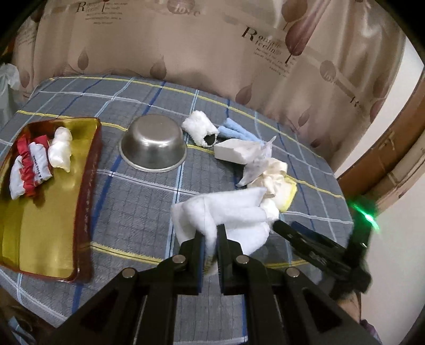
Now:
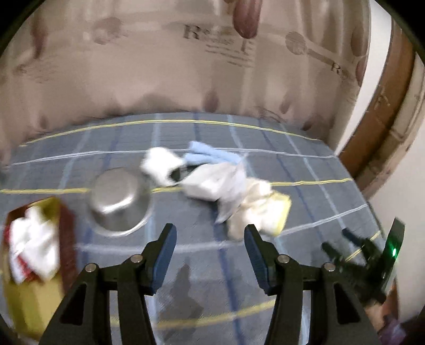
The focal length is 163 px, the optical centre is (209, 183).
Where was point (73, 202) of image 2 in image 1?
[105, 134]
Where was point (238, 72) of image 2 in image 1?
[275, 78]
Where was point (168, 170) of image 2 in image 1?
[206, 131]
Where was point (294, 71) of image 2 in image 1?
[319, 92]
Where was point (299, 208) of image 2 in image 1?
[299, 200]
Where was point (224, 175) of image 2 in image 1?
[254, 147]
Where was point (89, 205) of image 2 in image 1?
[129, 135]
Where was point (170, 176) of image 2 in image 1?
[204, 139]
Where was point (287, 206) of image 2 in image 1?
[294, 190]
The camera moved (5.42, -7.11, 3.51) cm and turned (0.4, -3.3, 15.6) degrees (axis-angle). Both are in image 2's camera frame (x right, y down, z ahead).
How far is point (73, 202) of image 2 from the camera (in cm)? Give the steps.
Same point in image 1: (105, 134)
Lens distortion: too large to triangulate
Depth ≈ 22.2 cm
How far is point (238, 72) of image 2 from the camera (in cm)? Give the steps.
Same point in image 1: (275, 78)
Lens distortion: too large to triangulate
Depth ≈ 35.3 cm
